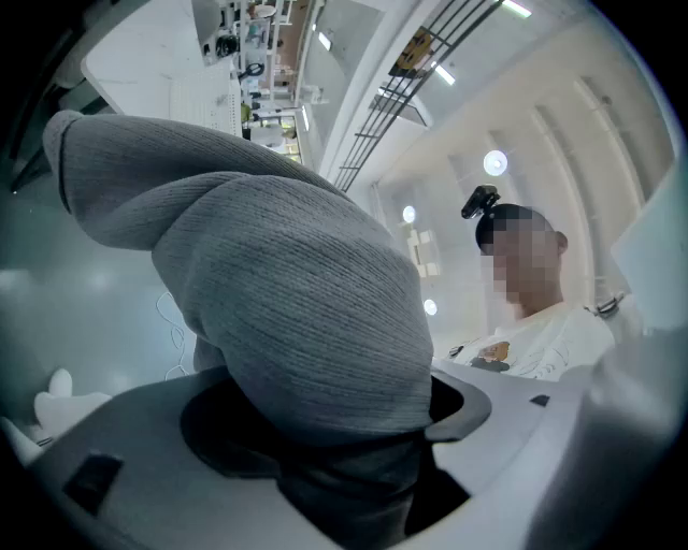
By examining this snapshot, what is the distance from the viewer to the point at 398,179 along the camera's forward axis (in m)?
5.331

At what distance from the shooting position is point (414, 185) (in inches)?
195.12

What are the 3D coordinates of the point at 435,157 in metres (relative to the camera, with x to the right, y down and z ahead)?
(2.878, -3.696, 3.959)

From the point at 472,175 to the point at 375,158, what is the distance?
282.1cm

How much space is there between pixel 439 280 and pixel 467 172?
133.18 inches

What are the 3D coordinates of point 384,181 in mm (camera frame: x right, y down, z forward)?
(1625, -3760, 5752)

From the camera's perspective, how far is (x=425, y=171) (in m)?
4.441

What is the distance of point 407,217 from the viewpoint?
525.1 centimetres

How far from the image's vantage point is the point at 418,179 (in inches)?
186.64

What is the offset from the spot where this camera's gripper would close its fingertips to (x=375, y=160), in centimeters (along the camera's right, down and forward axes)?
(100.0, -362.7, 422.3)

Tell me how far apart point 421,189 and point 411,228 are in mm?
1376

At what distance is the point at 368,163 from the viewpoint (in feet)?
14.457

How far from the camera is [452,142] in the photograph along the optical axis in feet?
10.968

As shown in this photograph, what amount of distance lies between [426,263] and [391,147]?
3.793 meters

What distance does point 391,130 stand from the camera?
10.411 feet

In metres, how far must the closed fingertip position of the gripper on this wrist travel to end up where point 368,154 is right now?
5.220

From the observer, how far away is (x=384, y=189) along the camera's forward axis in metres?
5.947

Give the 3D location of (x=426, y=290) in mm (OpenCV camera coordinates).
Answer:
(2899, 499, 5285)

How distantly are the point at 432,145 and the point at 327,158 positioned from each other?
3.234 m

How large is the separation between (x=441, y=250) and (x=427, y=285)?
127.0 centimetres
